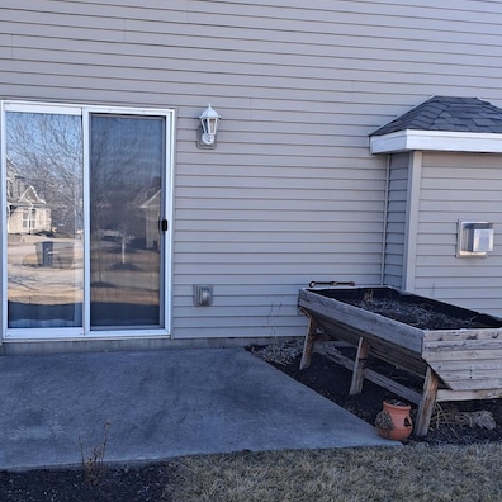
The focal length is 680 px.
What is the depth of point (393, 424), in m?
4.02
